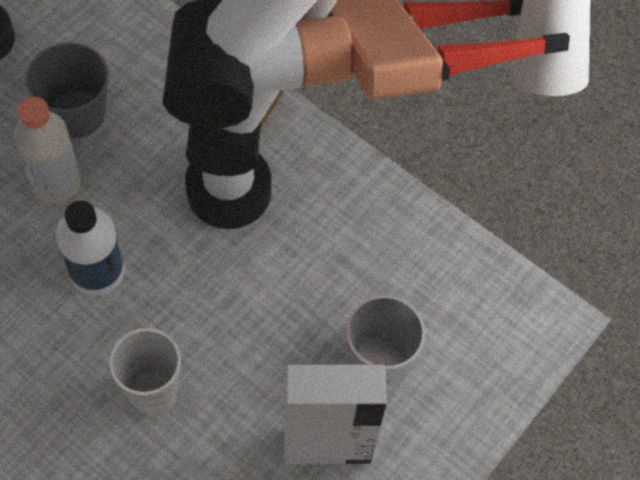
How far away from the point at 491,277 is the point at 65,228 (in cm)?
45.6

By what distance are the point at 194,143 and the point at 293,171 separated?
0.205 meters

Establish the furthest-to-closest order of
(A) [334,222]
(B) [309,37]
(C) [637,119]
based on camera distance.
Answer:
1. (C) [637,119]
2. (A) [334,222]
3. (B) [309,37]

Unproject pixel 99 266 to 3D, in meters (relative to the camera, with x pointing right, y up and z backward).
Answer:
(-0.224, -0.027, -1.247)

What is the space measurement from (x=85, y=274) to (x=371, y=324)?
0.298m

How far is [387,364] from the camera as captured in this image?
1.279 m

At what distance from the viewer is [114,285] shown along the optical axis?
4.278ft

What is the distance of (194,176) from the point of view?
1.334m

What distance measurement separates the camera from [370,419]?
43.51 inches

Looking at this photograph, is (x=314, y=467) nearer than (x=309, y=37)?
No

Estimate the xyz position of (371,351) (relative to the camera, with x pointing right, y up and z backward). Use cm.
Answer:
(5.4, -11.7, -128.5)

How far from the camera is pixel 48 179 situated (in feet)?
4.279

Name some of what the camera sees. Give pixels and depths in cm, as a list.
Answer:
- box (333, 412): 108.6 cm

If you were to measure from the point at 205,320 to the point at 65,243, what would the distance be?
0.173 meters

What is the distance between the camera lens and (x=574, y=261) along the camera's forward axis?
7.677ft

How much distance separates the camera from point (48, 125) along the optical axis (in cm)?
124.5

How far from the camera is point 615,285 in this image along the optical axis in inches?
91.37

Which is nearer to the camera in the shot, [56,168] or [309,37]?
[309,37]
